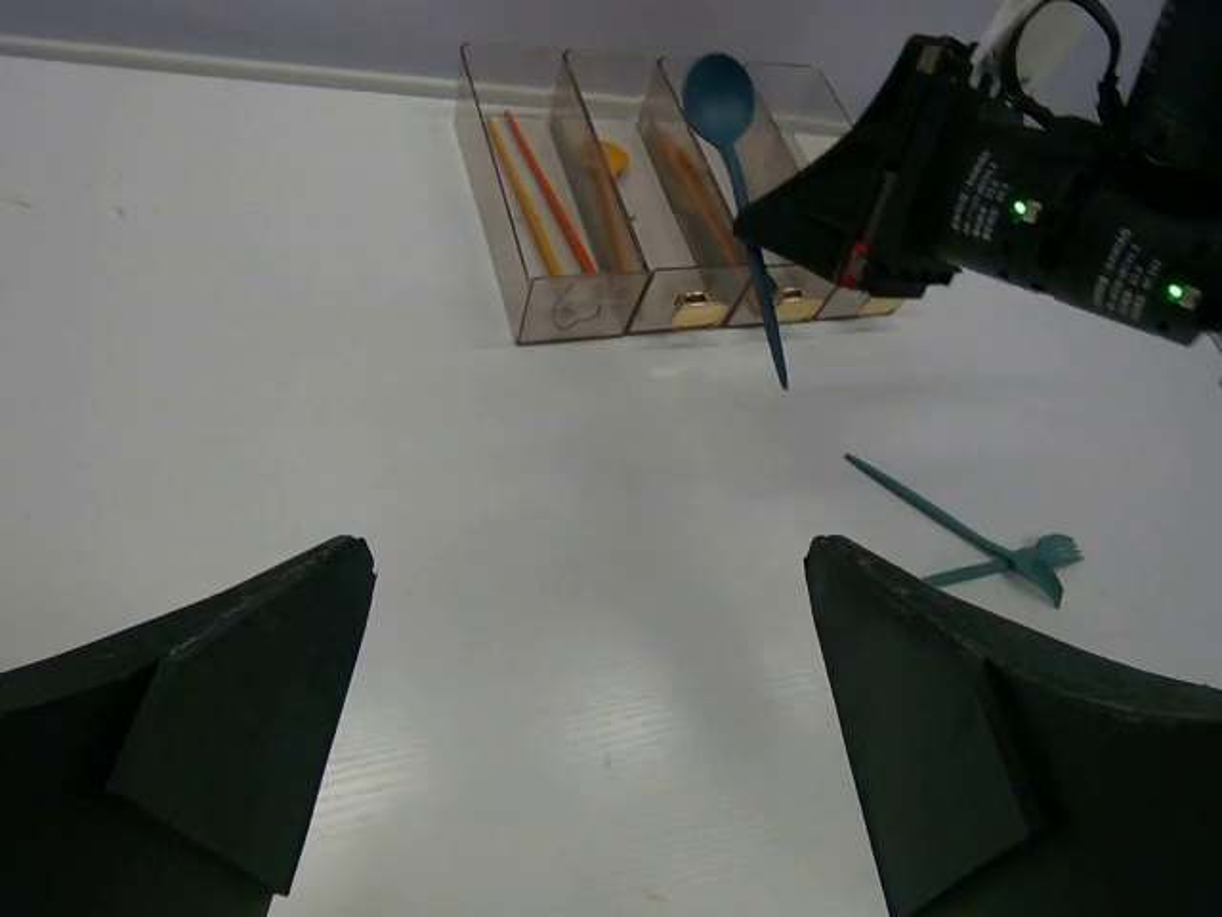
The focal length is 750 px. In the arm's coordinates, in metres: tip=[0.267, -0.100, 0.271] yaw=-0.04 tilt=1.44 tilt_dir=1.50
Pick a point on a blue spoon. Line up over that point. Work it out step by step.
Blue spoon: at (718, 90)
Going straight down, the gripper lands at: (474, 768)
Gap right in the picture ≈ 0.075 m
Gap up in the picture ≈ 0.292 m
Picture right, in the arm's axes = (cos(yaw), sin(yaw)) = (cos(-0.04), sin(-0.04)) = (0.999, -0.040)
Picture up, in the arm's axes = (-sin(yaw), cos(yaw)) = (0.040, 0.999)
Move = gap right × picture right + gap up × picture up = 0.075 × (0.999, -0.040) + 0.292 × (0.040, 0.999) = (0.087, 0.289) m
Target = tip + move = (0.267, -0.100) + (0.087, 0.289) = (0.354, 0.189) m
Length of the move = √(0.087² + 0.289²) = 0.302 m
Lined up to begin with (within 0.02 m)? 0.302 ≥ 0.02, so no
